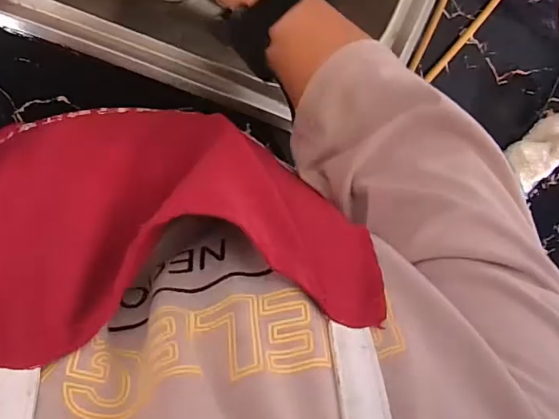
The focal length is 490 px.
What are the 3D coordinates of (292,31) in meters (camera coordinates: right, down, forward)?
(0.012, -0.119, 0.320)

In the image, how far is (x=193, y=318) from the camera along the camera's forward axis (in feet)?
0.582

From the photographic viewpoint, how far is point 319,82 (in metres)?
0.312

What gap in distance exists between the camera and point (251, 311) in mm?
184

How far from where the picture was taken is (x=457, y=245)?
22.8cm

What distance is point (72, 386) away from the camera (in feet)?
0.502

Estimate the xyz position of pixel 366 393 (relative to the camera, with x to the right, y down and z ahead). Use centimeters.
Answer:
(3.5, 6.6, 16.9)

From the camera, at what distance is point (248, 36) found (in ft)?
1.239

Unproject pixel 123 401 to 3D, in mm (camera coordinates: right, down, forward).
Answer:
(-50, 70, 160)

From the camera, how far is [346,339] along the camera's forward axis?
18.5cm

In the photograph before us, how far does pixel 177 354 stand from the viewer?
16.2 centimetres

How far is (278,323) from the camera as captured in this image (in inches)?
7.19
